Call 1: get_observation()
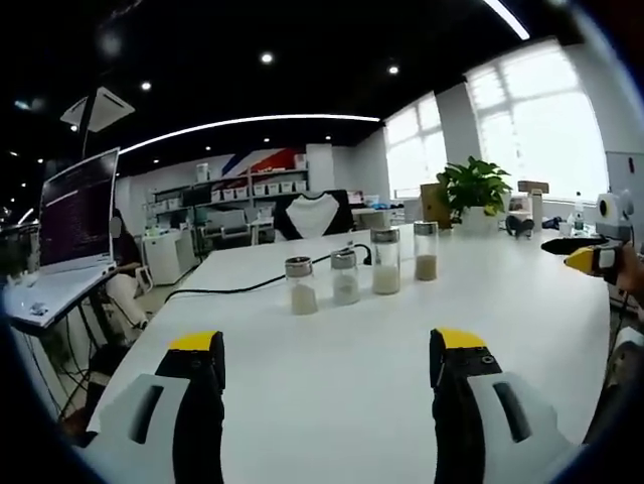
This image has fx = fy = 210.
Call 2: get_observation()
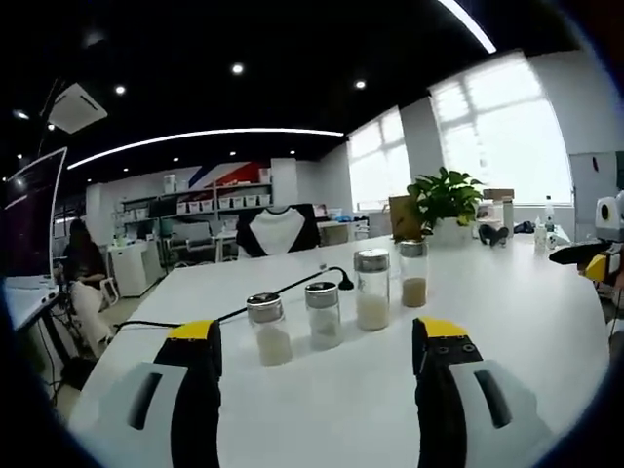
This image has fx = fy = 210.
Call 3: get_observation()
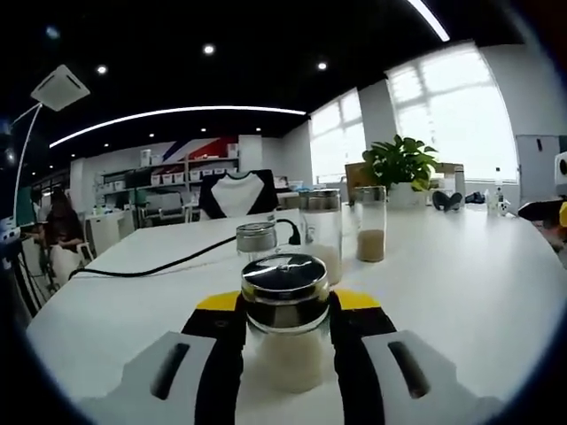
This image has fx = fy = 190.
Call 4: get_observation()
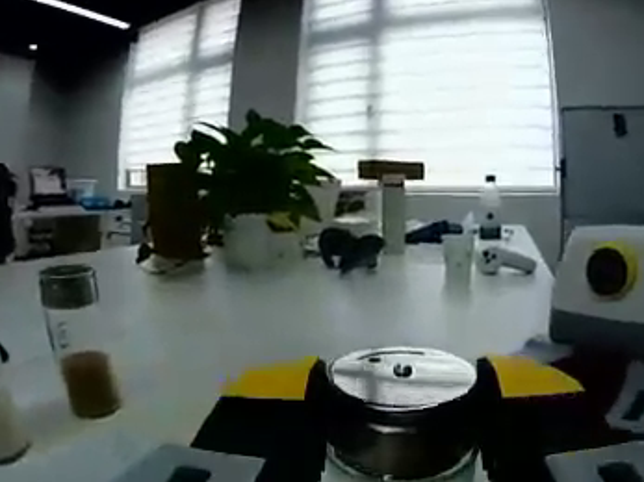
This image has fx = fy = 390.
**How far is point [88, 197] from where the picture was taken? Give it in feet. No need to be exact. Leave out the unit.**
10

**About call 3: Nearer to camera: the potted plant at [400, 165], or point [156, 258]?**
point [156, 258]

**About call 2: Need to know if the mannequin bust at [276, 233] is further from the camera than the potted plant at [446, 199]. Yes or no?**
yes

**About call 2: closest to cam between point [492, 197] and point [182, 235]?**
point [492, 197]

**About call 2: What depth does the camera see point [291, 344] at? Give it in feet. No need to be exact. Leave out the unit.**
1

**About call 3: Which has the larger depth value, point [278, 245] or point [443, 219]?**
point [443, 219]

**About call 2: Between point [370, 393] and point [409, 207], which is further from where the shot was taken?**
point [409, 207]

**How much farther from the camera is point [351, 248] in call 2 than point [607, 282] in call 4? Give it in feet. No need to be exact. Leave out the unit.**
3

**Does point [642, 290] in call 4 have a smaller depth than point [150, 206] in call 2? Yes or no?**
yes

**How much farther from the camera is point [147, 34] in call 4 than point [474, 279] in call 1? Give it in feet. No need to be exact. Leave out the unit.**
10

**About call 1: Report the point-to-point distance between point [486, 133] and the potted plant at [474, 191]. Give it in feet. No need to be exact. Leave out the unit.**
7

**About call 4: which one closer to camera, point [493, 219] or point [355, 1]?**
point [493, 219]

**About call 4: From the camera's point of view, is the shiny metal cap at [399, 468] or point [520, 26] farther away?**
point [520, 26]

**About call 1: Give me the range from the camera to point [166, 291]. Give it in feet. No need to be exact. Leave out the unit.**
7

